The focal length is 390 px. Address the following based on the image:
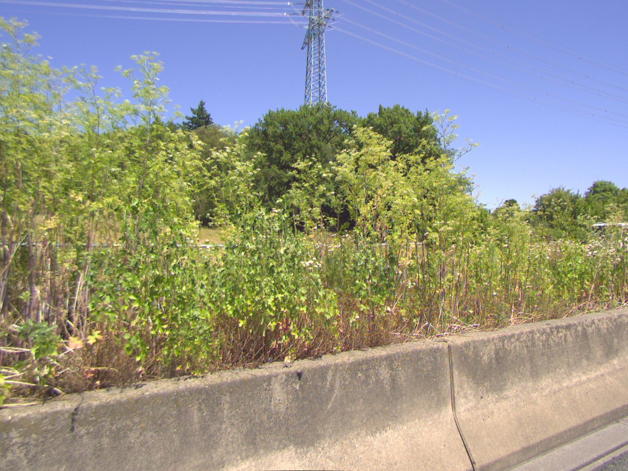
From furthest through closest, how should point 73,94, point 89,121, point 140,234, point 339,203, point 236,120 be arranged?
1. point 339,203
2. point 236,120
3. point 89,121
4. point 73,94
5. point 140,234

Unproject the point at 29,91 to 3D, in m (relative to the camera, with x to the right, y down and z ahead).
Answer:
(-1.74, -0.84, 2.33)

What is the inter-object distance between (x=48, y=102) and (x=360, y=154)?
2059 mm

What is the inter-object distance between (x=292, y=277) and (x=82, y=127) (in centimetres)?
168

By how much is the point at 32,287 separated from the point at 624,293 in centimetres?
608

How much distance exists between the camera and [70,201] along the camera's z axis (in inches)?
104

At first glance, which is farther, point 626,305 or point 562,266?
point 562,266

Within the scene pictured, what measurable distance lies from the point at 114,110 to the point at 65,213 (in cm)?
78

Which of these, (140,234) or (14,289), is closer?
(140,234)

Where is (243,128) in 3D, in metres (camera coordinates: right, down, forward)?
(-0.55, -0.79, 2.97)

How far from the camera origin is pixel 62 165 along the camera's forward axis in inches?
101

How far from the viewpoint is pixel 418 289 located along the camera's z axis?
3558 millimetres

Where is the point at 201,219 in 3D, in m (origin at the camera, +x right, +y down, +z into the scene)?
(-19.81, -2.68, 67.46)

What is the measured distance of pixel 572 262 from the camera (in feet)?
16.0

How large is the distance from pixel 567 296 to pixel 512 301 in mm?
736

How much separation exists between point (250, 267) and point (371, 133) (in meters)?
1.40

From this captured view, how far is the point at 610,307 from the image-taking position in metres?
4.17

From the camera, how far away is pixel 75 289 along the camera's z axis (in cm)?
284

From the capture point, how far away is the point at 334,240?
361 cm

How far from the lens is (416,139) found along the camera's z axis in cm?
371

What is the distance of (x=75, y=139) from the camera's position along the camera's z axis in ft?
8.71

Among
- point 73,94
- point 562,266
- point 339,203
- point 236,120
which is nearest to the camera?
point 73,94

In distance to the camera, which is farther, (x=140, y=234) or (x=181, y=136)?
(x=181, y=136)
